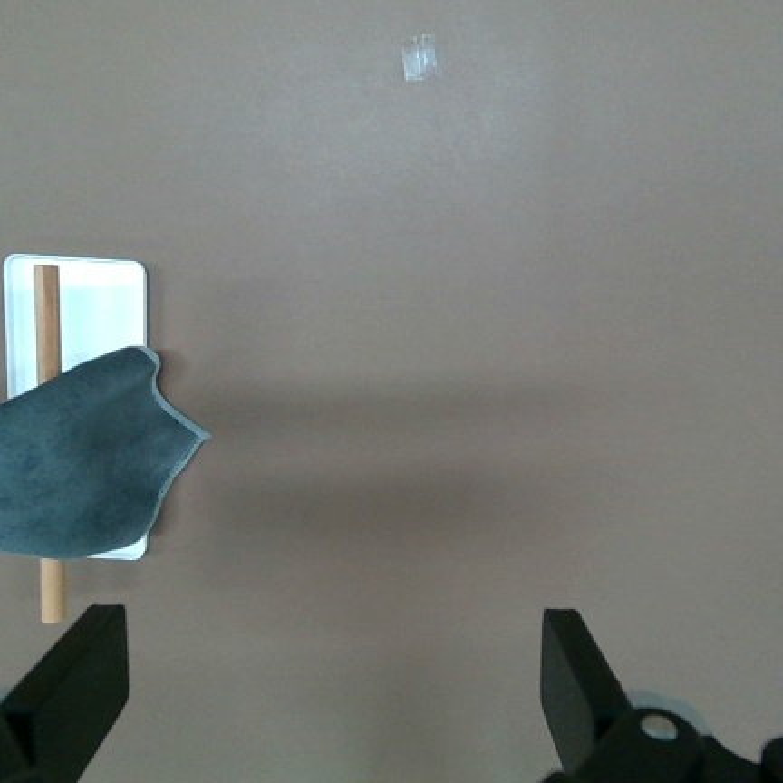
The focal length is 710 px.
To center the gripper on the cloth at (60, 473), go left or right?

Left

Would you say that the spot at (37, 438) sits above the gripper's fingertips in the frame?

Yes

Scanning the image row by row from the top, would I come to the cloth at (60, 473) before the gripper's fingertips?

Yes

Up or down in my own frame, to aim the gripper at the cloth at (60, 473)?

Down

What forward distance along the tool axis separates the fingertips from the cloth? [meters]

Around 0.277 m

